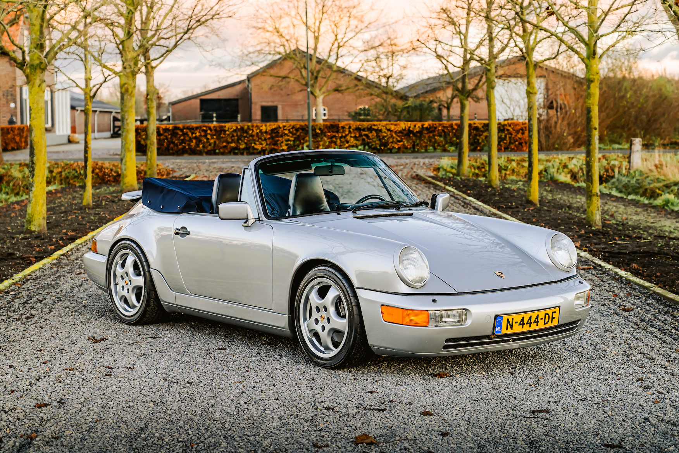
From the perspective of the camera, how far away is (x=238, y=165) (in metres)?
26.4

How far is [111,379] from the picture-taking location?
15.4ft

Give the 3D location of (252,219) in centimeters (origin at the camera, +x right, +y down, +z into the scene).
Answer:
(-63, -5, 529)

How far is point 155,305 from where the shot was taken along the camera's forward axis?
19.9 ft

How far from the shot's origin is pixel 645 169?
18.0 m

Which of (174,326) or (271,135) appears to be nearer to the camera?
(174,326)

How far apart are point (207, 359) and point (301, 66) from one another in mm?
40969

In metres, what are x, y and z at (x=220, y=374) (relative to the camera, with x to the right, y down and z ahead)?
(-0.78, 0.97, 4.77)

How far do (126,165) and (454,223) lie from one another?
13.3m

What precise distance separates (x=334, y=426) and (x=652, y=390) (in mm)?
1997

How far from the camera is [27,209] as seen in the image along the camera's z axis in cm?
1112

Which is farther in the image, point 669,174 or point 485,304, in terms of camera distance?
point 669,174

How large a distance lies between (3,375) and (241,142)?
30.0 meters

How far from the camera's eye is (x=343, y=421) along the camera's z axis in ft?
12.7

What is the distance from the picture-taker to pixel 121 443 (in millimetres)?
3604

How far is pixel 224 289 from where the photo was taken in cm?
545

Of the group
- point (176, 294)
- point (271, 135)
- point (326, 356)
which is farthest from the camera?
point (271, 135)

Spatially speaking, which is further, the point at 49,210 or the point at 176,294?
the point at 49,210

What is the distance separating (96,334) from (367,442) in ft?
10.4

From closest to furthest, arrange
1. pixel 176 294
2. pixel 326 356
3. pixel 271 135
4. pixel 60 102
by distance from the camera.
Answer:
pixel 326 356, pixel 176 294, pixel 271 135, pixel 60 102

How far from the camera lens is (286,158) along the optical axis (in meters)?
5.64

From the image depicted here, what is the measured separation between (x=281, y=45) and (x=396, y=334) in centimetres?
4178

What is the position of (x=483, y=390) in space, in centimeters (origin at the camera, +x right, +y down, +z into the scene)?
(86, 98, 439)
